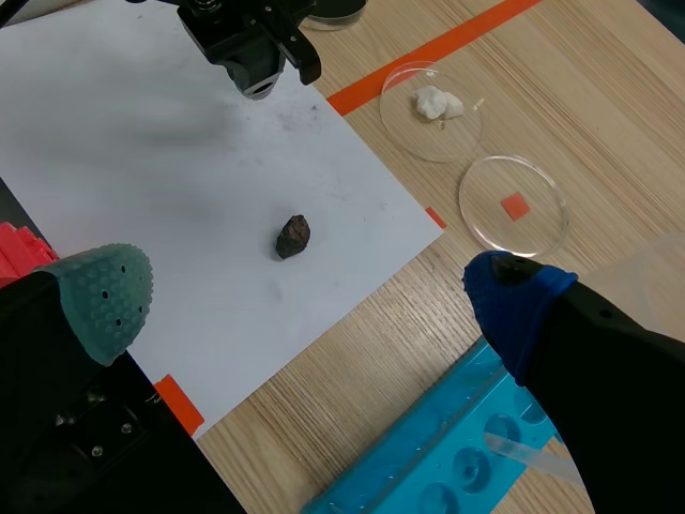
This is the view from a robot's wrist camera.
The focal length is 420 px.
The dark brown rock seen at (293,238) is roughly 27 millimetres across.
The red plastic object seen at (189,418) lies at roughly 235 millimetres from the camera.
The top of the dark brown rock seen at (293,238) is 21 millimetres above the table.
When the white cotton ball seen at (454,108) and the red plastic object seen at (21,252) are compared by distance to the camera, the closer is the red plastic object.
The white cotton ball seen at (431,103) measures 25 millimetres across.
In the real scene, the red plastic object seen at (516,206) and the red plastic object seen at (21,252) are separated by 331 millimetres, point to point.
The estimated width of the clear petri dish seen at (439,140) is 91 millimetres.
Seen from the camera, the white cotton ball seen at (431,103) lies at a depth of 330 millimetres.
